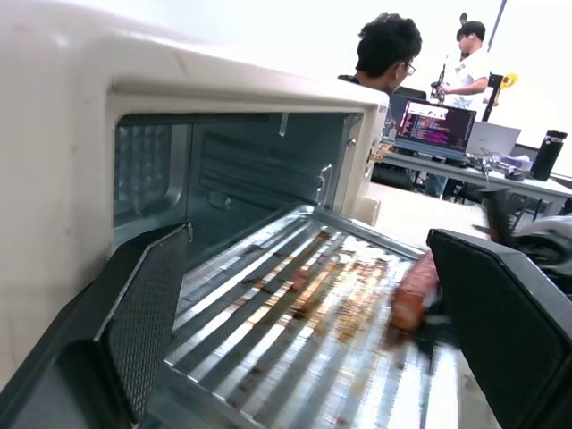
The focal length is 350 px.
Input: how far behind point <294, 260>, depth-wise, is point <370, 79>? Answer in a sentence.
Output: The range offset of point <370, 79> beyond point <294, 260> is 779 mm.
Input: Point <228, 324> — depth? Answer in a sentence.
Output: The camera sees point <228, 324> at a depth of 209 mm.
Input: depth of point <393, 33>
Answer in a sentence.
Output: The distance between the lens and point <393, 33> is 1004 mm.
